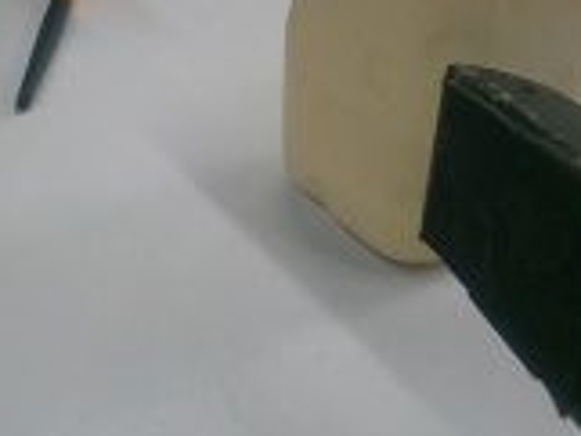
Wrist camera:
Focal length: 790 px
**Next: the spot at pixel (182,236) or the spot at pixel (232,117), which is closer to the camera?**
the spot at pixel (182,236)

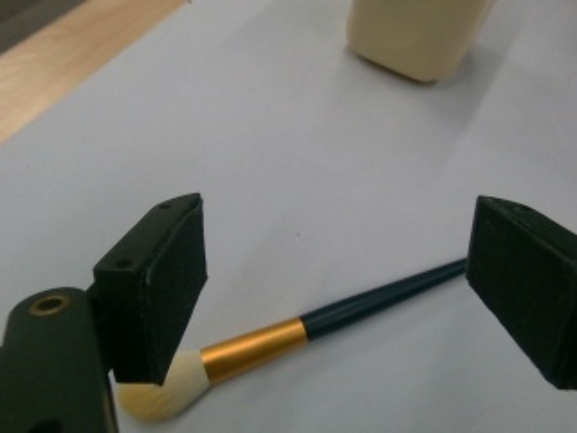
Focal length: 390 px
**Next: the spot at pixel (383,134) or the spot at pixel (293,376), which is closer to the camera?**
the spot at pixel (293,376)

